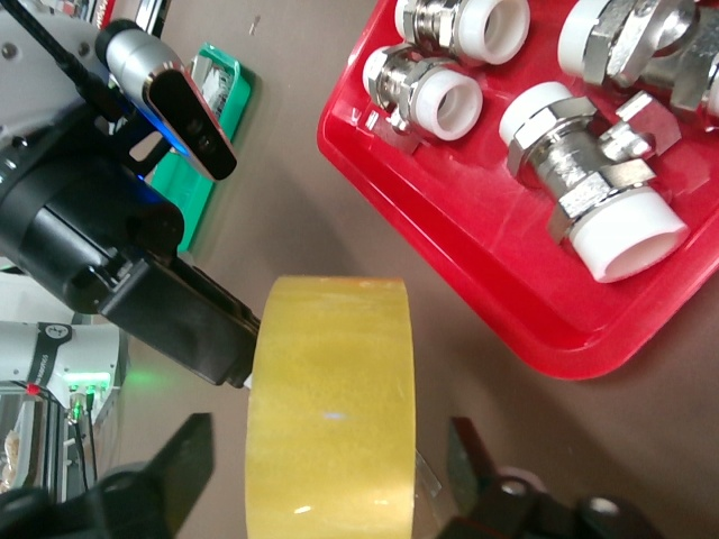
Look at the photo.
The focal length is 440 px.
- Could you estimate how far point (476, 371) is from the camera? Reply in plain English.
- It's about 27.0 cm away.
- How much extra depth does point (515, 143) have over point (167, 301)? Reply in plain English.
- 3.7 cm.
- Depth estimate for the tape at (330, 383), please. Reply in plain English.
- Approximately 13.5 cm.
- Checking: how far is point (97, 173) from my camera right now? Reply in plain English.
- About 20.6 cm from the camera.
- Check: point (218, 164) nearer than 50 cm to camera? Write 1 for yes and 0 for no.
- 1
